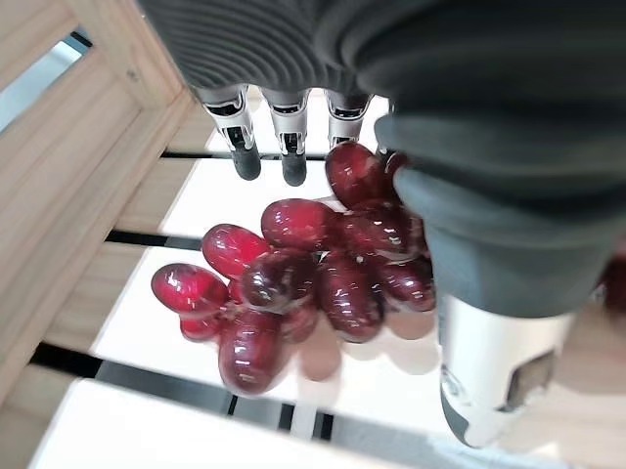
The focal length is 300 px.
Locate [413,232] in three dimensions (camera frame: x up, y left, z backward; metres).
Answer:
(0.007, -0.033, -0.106)

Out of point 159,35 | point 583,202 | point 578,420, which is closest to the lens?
point 583,202

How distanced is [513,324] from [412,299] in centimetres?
4.6

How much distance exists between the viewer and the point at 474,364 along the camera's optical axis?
0.07 meters

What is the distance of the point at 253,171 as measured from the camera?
13.4 cm

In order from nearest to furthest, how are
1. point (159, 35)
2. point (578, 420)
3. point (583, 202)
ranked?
point (583, 202), point (159, 35), point (578, 420)

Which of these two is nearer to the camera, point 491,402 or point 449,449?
point 491,402

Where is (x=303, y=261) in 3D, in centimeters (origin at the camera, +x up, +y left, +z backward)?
(-0.3, 0.6, -11.3)

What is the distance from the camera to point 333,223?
118mm

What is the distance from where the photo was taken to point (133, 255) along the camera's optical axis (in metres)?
0.18

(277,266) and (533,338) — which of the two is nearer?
(533,338)

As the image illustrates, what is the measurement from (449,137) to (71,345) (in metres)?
0.20

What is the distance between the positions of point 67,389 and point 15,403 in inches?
1.22

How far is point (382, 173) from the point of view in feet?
0.39

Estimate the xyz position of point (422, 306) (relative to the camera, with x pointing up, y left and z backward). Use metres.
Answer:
(-0.019, -0.037, -0.109)

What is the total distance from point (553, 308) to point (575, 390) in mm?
67

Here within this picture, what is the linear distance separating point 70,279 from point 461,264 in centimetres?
21.1

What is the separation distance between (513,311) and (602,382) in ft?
0.25

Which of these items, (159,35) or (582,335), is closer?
(159,35)

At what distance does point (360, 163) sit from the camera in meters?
0.12

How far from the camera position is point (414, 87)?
0.05 metres

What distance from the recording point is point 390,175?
121 mm

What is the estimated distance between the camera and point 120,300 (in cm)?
16.8
